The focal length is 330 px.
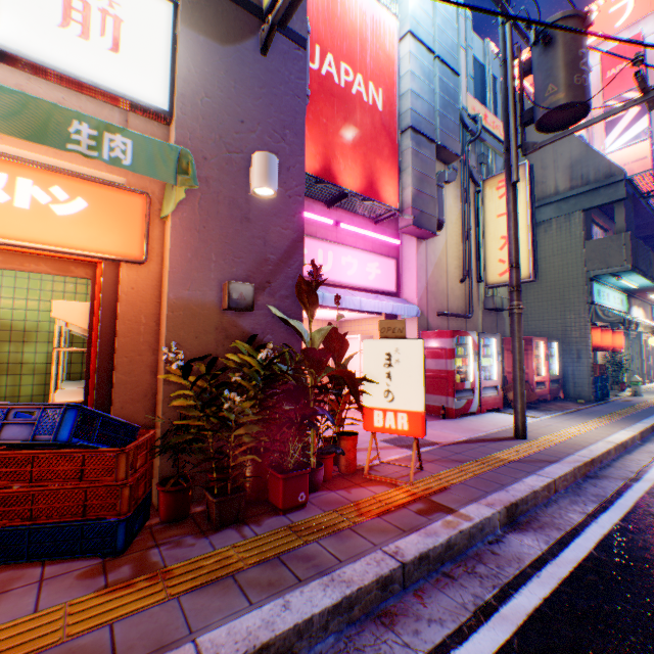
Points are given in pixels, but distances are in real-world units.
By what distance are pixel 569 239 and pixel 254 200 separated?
12.3 meters

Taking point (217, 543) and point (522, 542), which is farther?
point (522, 542)

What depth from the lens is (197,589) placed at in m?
2.08

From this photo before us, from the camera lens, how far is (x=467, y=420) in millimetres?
7457

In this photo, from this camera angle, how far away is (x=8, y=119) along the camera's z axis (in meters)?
2.10

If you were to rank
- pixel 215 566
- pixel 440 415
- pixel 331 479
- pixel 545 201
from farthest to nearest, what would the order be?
pixel 545 201 → pixel 440 415 → pixel 331 479 → pixel 215 566

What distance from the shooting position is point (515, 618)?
2.13m

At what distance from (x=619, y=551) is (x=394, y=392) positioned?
94.8 inches

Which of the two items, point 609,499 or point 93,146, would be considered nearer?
point 93,146

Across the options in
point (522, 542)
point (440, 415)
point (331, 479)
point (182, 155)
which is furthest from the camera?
point (440, 415)

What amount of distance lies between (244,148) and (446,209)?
24.0ft

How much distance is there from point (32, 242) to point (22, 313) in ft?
10.4

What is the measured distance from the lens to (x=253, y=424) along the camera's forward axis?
112 inches

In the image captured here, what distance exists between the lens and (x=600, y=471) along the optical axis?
4781mm

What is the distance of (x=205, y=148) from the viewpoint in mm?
3598

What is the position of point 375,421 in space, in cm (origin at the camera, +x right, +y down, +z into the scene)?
(63, 122, 421)

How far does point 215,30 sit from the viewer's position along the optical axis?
3.74 metres

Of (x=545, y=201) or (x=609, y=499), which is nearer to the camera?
(x=609, y=499)

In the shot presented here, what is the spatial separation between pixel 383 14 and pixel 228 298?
8.97 meters

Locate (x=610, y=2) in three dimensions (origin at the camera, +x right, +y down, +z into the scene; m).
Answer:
(24.50, -28.03, 28.25)

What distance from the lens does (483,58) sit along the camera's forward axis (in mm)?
11500

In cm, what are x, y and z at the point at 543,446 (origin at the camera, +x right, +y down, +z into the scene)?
(354, 195, 536)

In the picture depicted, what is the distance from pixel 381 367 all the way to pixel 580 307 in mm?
10685
